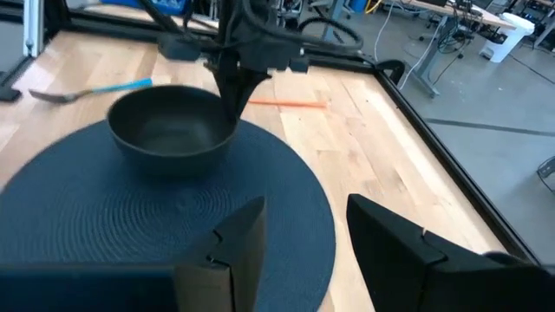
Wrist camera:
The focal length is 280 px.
If the bowl @ (169, 130) is the target, which direction of camera turn would correct the aim, right or left?
A. right
B. left

B

In which direction, left or right, would the bowl @ (169, 130) travel across the frame if it were taken away from the middle?
A. right
B. left

B

If the robot turned its wrist camera as little as possible so that the placemat @ (130, 226) just slipped out of view, would it turn right or left?
A. left
B. right

B

